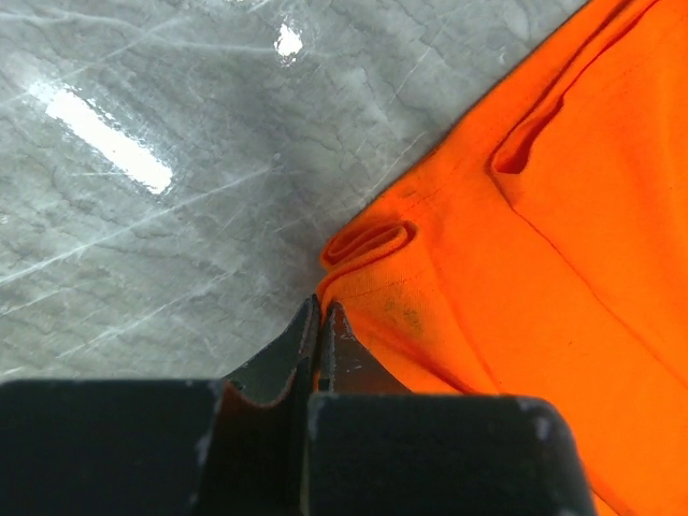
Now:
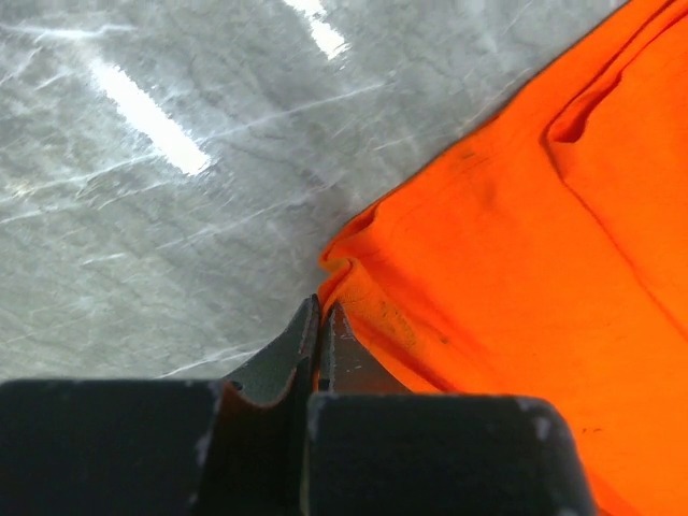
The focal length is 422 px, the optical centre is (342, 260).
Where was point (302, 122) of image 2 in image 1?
[189, 216]
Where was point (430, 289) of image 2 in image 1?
hidden
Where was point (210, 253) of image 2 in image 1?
[116, 353]
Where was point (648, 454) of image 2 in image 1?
[608, 466]
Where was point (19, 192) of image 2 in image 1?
out of view
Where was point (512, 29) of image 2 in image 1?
[399, 97]
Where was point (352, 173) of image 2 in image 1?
[253, 258]
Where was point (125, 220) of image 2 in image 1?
[15, 336]
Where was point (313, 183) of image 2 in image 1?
[213, 273]
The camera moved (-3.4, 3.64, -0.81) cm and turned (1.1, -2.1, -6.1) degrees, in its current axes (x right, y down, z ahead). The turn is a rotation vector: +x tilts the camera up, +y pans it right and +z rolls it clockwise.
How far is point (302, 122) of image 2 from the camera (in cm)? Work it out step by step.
Same point in image 1: (189, 216)
Lens distortion: small
Without the rotation = (189, 216) rotated by (-1.1, 2.1, 6.1) degrees = (212, 210)
Disparity in x = 212 − 302 = -90 px
Pixels from centre = 212 − 342 = -130 px
Depth = (focal length × move right − pixels from centre × move ahead) ÷ disparity = (422 × (-3.4) − (-130) × (-0.81)) ÷ (-90) = (-1434.8 − 105.3) ÷ (-90) = -1540.1 ÷ (-90) = 17.1 cm
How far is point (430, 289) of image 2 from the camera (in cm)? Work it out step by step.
Same point in image 1: hidden, so can't triangulate
Estimated depth ≈ 20.5 cm
